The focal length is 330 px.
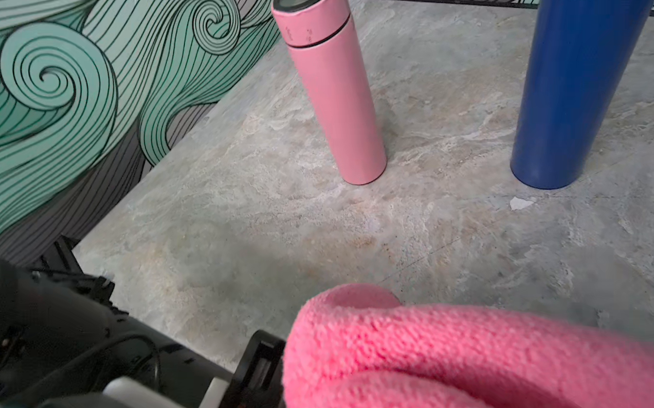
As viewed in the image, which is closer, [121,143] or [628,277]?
[628,277]

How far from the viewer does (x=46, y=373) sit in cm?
11.7

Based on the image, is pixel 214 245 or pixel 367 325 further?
pixel 214 245

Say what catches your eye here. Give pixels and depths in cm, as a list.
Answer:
- cloth [493, 400]: 6.2 cm

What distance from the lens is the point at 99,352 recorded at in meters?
0.132

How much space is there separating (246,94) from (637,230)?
23.63 inches

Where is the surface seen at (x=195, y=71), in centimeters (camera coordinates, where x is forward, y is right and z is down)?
(67.2, -27.5, -25.8)

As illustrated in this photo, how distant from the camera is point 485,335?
0.064 m

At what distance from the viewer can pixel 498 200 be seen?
0.367 metres

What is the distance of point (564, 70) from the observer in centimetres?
25.5

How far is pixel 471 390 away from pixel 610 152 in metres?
0.409

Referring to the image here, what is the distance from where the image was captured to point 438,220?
14.80 inches

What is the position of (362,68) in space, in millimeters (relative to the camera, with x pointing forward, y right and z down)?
(332, 35, -126)

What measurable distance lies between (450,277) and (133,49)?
24.48 inches

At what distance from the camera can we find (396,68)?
54.2cm

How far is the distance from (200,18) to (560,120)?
63.3 cm

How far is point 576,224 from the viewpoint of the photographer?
1.084 ft

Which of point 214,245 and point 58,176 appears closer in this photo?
point 214,245
